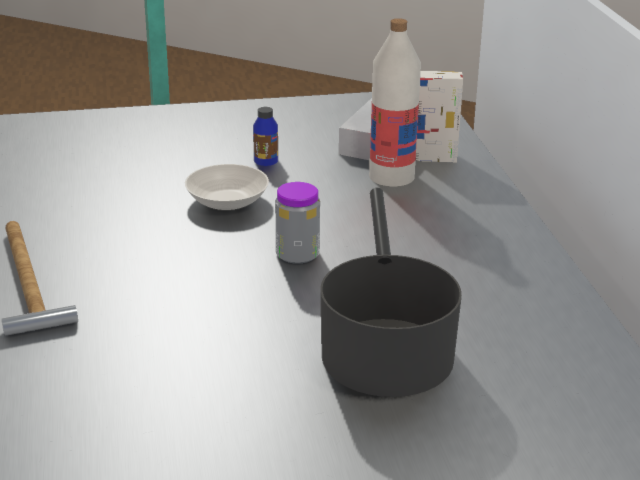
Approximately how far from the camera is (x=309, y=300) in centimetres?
177.4

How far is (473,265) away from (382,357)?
40.9 cm

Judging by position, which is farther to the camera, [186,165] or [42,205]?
[186,165]

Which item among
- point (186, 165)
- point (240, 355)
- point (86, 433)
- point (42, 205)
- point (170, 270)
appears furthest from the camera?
point (186, 165)

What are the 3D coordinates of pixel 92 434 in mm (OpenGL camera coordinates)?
(-301, -257, -1479)

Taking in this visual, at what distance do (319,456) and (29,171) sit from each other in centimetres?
100.9

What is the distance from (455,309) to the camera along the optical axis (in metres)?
1.543

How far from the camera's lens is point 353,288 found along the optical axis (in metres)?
1.680

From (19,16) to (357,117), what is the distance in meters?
3.744

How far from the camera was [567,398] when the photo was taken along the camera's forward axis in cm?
155.8

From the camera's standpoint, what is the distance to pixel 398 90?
6.686 ft

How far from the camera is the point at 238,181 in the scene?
2112 mm

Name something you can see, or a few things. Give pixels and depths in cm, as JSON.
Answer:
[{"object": "pot", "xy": [390, 304], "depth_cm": 170.9}, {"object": "jar", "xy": [297, 222], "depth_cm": 183.0}]

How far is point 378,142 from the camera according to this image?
210.1 centimetres

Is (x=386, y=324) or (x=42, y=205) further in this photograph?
(x=42, y=205)

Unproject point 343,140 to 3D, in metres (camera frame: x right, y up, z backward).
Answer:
(0.047, 0.199, -2.236)

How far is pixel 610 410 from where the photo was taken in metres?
1.535

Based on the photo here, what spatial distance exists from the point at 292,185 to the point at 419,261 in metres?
0.302
